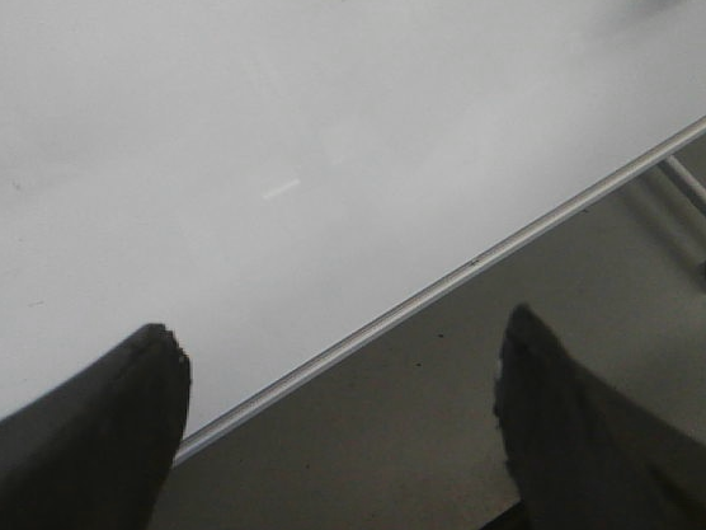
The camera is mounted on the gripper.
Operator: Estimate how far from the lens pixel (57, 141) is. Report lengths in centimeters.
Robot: Close to 30.0cm.
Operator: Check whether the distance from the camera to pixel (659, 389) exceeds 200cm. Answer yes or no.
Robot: no
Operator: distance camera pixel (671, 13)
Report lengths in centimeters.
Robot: 44.6cm from the camera.
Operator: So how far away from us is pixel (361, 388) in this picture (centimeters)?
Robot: It's 113.6cm away.
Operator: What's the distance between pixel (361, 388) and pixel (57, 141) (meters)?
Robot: I get 0.896m.
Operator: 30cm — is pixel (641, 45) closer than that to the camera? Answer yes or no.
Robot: no
